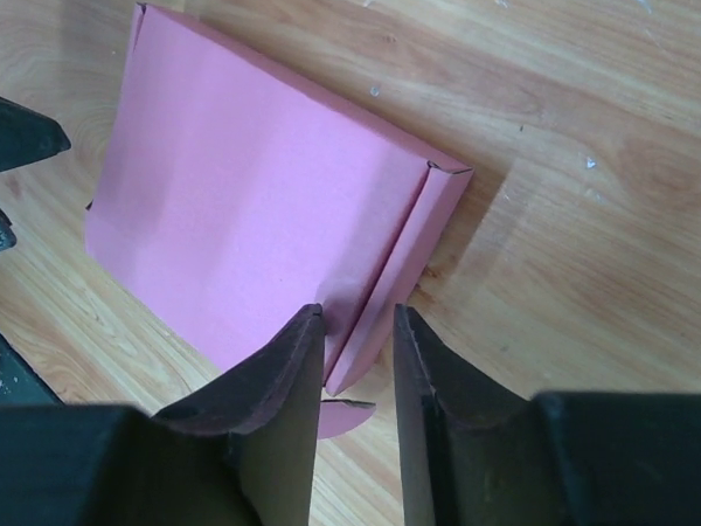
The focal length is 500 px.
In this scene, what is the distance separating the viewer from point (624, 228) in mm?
128

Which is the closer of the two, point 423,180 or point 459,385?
point 459,385

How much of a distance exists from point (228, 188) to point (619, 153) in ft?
0.373

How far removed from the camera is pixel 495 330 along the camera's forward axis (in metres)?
0.153

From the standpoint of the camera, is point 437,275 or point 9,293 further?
point 9,293

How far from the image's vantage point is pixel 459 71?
143mm

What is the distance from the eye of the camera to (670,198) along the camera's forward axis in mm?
121

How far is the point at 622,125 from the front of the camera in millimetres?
124

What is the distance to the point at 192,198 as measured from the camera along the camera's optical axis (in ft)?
0.561

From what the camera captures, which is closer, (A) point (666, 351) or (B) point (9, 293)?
(A) point (666, 351)

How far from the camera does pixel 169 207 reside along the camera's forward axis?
0.583 ft

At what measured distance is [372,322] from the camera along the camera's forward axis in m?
0.146

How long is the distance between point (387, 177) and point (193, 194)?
2.91 inches

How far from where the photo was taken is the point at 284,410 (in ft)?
0.250

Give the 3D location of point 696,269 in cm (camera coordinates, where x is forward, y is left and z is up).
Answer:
(12.1, -8.6, -0.2)

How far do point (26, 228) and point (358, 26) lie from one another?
247 mm

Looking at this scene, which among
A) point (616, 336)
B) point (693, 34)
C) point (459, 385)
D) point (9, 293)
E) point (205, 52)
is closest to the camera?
point (459, 385)

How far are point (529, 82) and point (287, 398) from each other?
0.106 meters

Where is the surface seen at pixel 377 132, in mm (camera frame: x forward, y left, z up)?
(133, -7, 35)

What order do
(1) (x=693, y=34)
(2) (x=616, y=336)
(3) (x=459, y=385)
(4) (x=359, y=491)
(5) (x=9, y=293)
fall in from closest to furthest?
(3) (x=459, y=385) < (1) (x=693, y=34) < (2) (x=616, y=336) < (4) (x=359, y=491) < (5) (x=9, y=293)

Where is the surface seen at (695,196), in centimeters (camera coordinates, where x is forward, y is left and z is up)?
(11.8, -8.3, 1.6)

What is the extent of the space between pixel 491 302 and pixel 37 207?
264 millimetres

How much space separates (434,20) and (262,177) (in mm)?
68
